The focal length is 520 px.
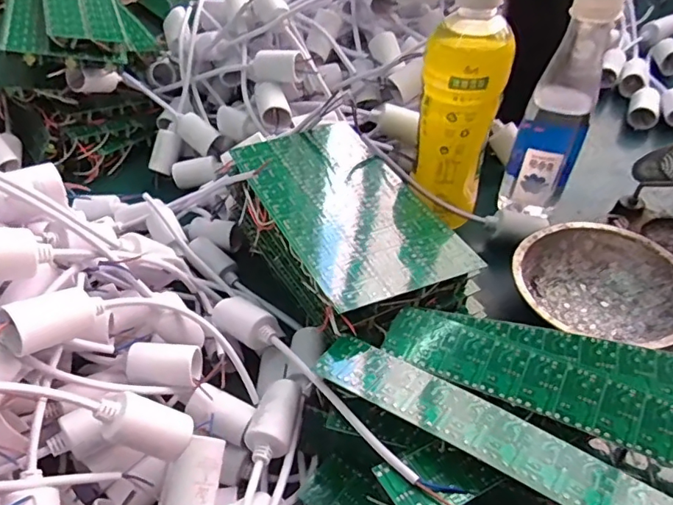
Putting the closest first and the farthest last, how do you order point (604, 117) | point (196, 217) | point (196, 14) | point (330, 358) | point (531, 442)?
point (531, 442), point (330, 358), point (196, 217), point (196, 14), point (604, 117)

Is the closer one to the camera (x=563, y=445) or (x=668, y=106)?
(x=563, y=445)

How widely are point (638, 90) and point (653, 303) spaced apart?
331 mm

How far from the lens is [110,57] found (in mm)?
517

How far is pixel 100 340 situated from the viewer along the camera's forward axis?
31.7 centimetres

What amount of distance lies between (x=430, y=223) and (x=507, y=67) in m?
0.130

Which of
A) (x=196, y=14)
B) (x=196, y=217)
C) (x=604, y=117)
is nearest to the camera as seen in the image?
(x=196, y=217)

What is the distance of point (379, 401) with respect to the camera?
0.931 ft

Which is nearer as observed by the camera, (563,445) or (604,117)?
(563,445)

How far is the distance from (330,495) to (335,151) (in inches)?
11.06

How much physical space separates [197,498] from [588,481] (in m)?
0.203

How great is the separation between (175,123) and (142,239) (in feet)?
0.737

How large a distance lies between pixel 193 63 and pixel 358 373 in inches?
16.22

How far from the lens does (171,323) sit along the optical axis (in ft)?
1.096

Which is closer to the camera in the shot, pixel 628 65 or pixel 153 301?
pixel 153 301

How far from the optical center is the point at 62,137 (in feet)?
1.777

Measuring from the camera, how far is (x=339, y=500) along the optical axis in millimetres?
302

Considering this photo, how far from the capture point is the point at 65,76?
1.703ft

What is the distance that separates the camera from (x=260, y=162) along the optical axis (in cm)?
43.6

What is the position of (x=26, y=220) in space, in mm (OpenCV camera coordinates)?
(-201, -20, 324)

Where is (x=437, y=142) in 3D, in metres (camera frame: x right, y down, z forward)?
(0.080, -0.086, 0.449)

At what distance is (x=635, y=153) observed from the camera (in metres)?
0.596

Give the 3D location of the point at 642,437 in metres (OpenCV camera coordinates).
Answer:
(0.160, 0.100, 0.280)
